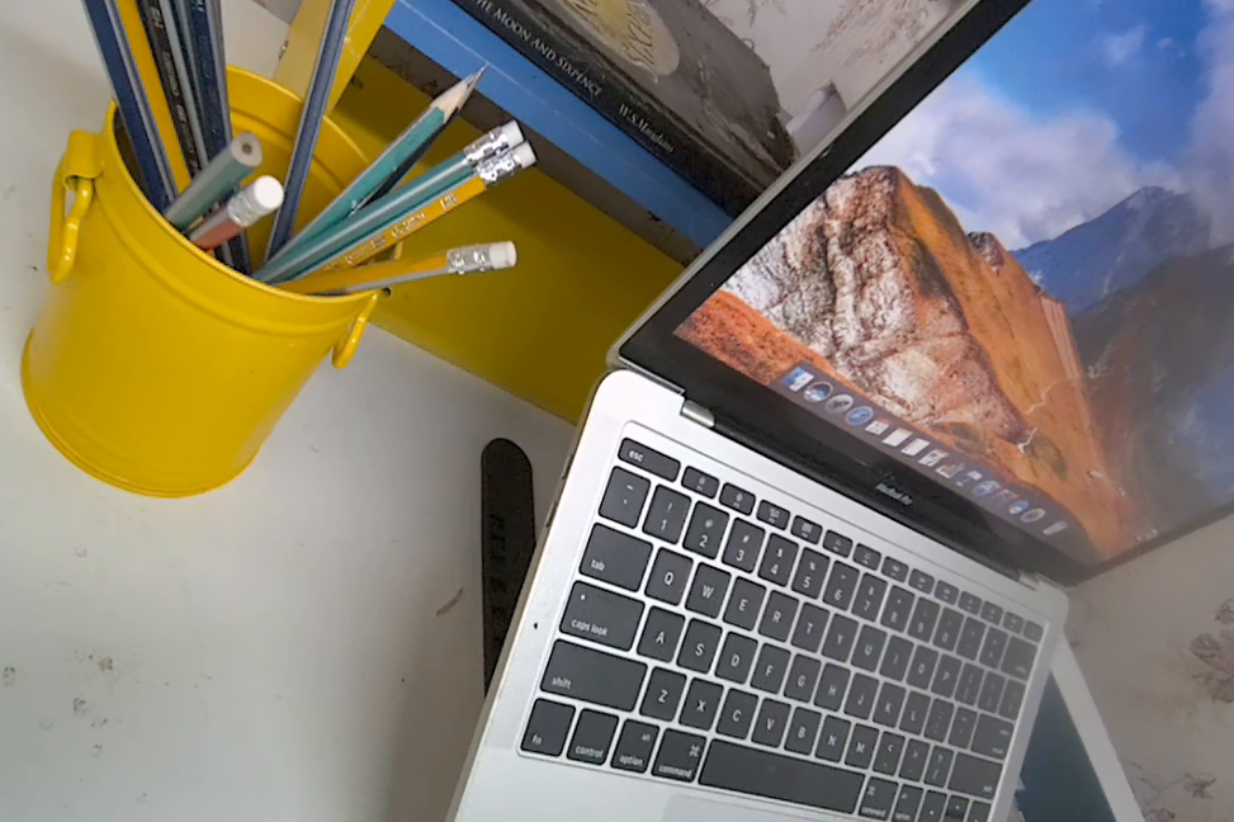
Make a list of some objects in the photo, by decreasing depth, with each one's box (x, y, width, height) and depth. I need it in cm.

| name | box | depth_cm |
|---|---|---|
| pencil | [279, 68, 204, 186] | 28.9 |
| yellow metal bucket | [22, 68, 358, 428] | 27.0 |
| pencil | [188, 176, 92, 73] | 19.1 |
| pencil | [166, 133, 97, 97] | 18.8 |

